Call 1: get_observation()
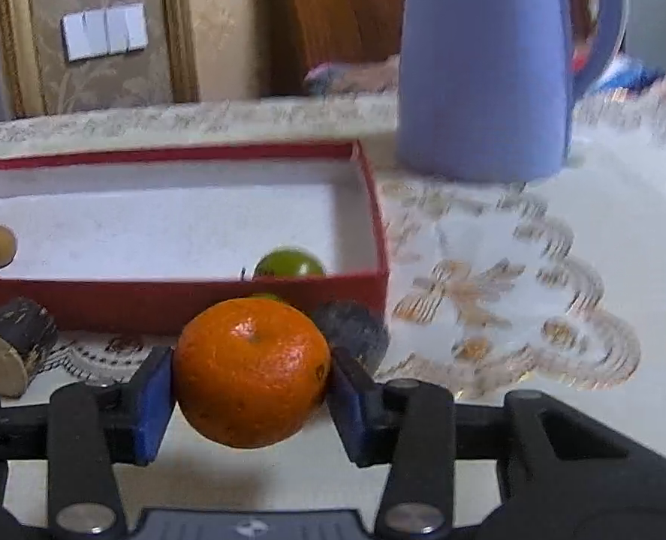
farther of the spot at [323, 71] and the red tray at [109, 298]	the spot at [323, 71]
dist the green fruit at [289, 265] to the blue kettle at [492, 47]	253 mm
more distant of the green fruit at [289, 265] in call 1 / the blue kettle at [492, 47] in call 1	the blue kettle
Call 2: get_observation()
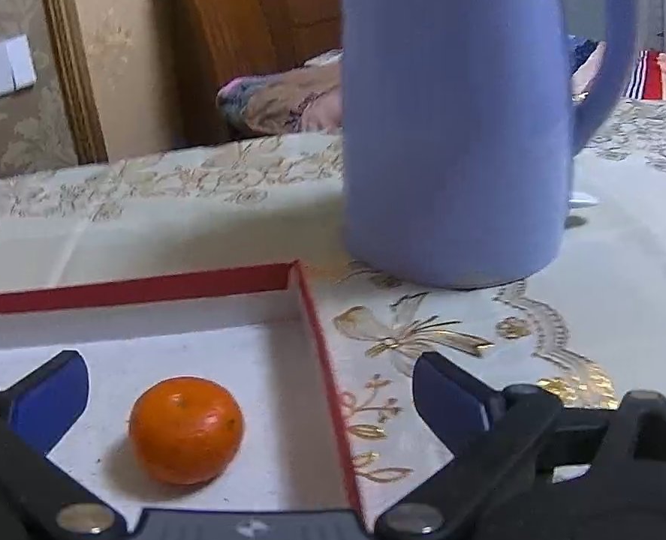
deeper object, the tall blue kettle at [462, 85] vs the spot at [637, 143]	the spot at [637, 143]
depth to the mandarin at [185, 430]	195 mm
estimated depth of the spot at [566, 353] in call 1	238 mm
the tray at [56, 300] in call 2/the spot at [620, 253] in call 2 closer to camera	the tray at [56, 300] in call 2
